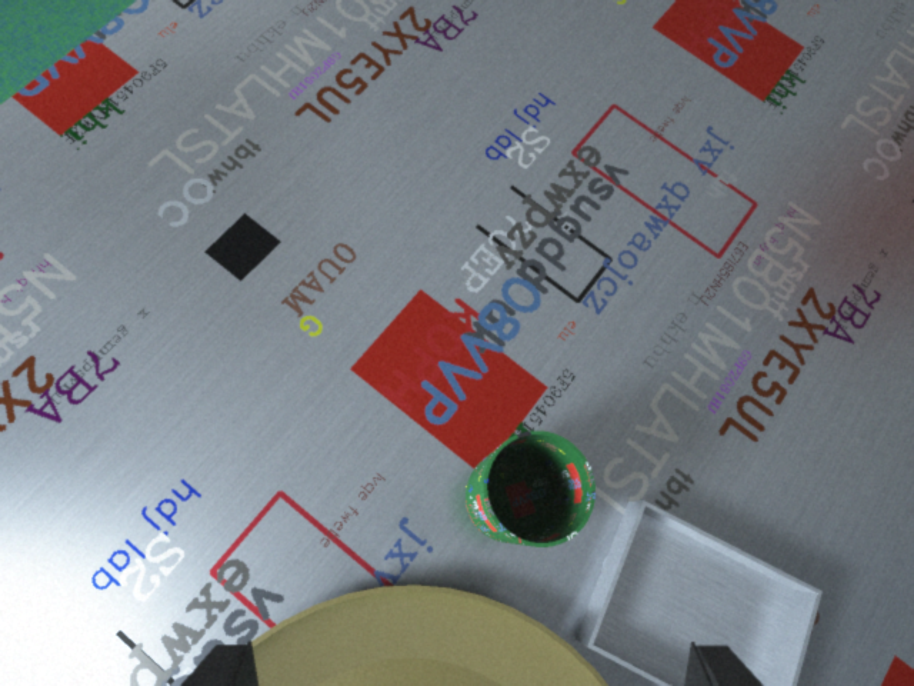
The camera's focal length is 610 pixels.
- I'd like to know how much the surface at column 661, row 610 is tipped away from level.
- 0°.
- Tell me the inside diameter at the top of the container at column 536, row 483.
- 4.1 cm.
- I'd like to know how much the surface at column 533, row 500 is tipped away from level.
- 0°.
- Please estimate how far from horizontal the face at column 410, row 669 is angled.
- 0°.
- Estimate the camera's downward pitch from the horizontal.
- 72°.
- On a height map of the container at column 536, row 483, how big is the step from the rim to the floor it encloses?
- 6.6 cm.
